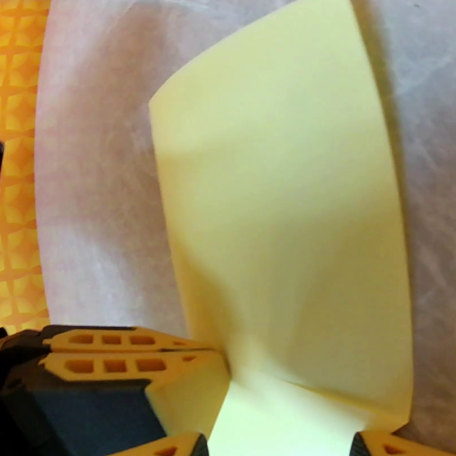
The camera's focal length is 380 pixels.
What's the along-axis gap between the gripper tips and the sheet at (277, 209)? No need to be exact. 4 centimeters
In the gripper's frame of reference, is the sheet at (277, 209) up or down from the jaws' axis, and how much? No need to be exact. up: 5 centimeters
